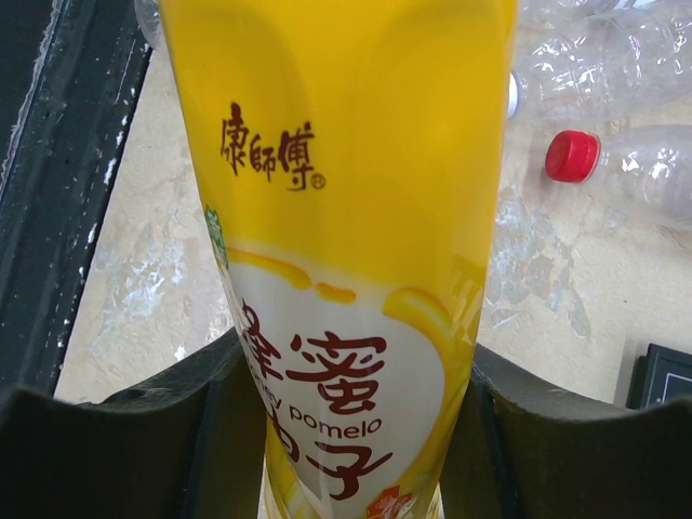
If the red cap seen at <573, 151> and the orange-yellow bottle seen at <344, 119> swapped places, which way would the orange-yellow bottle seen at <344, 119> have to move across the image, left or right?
right

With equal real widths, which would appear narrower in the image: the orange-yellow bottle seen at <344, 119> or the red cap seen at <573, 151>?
the red cap

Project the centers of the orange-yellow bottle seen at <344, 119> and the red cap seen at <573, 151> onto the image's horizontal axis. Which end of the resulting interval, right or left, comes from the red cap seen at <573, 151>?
right

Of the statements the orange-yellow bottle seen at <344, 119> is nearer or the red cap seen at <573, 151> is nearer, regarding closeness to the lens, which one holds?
the orange-yellow bottle is nearer

